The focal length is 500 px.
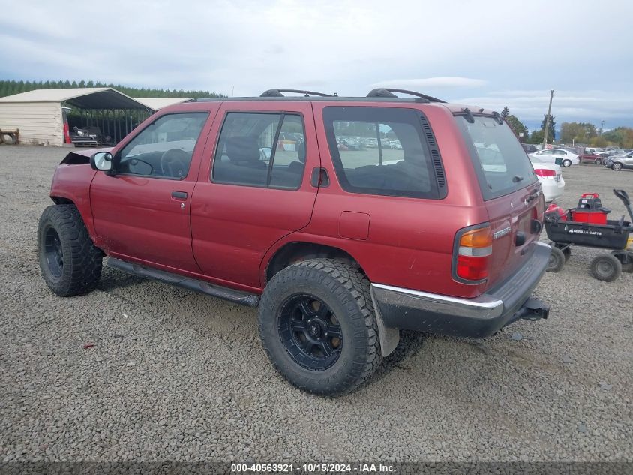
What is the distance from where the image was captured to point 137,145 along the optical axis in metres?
4.26

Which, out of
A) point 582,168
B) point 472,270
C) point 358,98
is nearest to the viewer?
point 472,270

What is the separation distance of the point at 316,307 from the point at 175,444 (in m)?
1.20

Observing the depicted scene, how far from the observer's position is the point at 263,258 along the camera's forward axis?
347 cm

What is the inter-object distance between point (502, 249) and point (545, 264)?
100 centimetres

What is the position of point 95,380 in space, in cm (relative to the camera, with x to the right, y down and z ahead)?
(-148, 96, 332)

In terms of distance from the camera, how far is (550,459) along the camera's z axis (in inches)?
107

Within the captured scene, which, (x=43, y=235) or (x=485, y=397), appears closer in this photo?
(x=485, y=397)

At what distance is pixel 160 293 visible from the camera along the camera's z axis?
4947 millimetres

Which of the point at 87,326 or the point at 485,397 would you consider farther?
the point at 87,326

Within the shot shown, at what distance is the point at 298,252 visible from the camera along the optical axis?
11.5 feet

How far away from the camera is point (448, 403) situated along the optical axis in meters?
3.24

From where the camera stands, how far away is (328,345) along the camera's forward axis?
3287mm

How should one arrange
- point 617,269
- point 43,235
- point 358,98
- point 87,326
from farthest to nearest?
point 617,269 > point 43,235 > point 87,326 > point 358,98

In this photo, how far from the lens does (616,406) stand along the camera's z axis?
3.23 meters

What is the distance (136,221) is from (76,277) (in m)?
0.99

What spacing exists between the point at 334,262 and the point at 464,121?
1201mm

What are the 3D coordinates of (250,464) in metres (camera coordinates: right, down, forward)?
(-0.35, 1.20, 2.62)

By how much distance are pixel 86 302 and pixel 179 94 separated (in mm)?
46484

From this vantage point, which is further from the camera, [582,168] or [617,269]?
[582,168]

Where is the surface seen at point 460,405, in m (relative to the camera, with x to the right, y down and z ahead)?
(0.93, 1.09, 3.21)

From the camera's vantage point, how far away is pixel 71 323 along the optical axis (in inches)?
165

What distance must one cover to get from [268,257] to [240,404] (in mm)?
974
